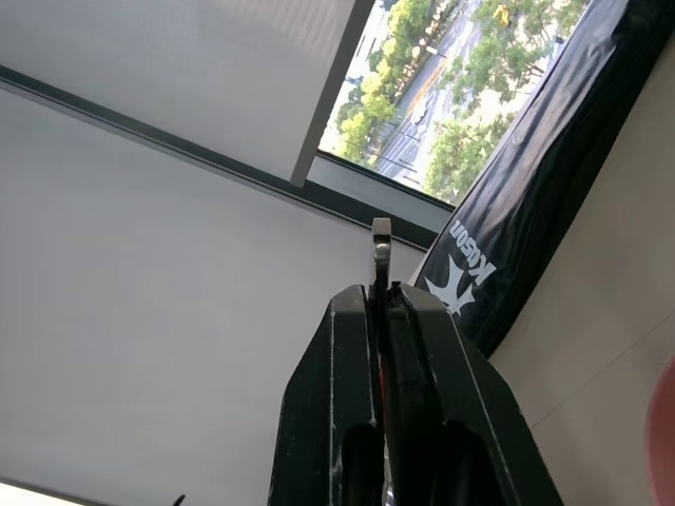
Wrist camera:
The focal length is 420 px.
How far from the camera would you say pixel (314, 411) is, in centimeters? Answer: 6.1 cm.
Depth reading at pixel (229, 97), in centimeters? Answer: 88.6 cm.
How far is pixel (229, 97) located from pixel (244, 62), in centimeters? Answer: 8.0 cm.
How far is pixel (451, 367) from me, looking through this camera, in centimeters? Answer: 6.6 cm.
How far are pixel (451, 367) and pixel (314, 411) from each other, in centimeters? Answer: 2.3 cm.
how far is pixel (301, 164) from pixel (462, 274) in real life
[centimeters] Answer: 57.3 cm.
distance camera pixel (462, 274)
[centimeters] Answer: 43.0 cm.
